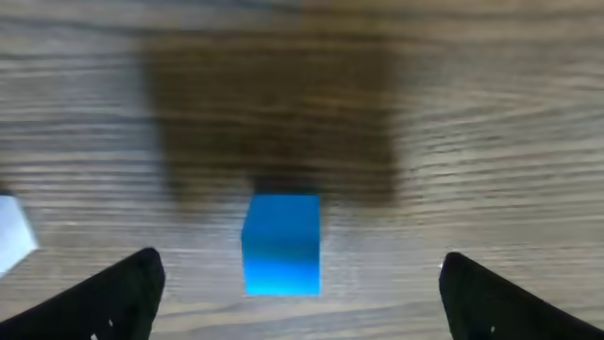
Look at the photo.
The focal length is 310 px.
[INFO] the brown wooden table at column 472, row 142 depth: 11.0 centimeters
[INFO] line length the blue cube at column 281, row 245 to the brown wooden table at column 472, row 142: 7.7 centimeters
[INFO] distance camera to the blue cube at column 281, row 245: 9.9 centimeters
[INFO] distance from the surface at column 36, row 197 to the surface at column 367, row 225: 13.5 centimeters
[INFO] farther target (the surface at column 115, row 81, the surface at column 36, row 197): the surface at column 36, row 197
[INFO] the surface at column 85, row 37 distance from viewpoint: 9.9 centimeters
[INFO] nearest to cam (the surface at column 367, row 225|the surface at column 275, row 72): the surface at column 275, row 72
